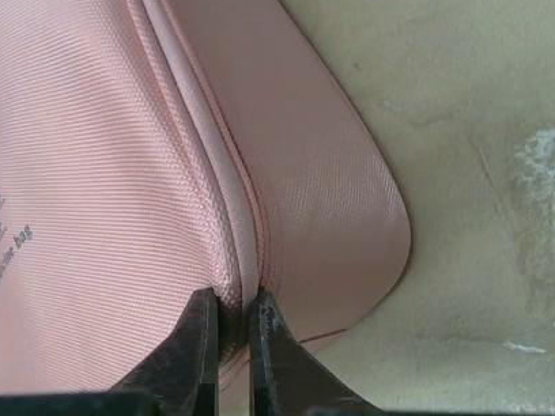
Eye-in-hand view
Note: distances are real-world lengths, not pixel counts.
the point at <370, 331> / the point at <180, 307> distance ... 10.1 cm
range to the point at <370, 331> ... 22.0 cm
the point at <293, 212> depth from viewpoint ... 15.4 cm
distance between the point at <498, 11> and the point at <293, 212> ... 10.0 cm
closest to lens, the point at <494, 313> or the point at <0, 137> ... the point at <494, 313>
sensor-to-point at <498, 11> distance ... 18.5 cm
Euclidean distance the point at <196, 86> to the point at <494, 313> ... 12.5 cm
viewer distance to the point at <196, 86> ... 15.2 cm
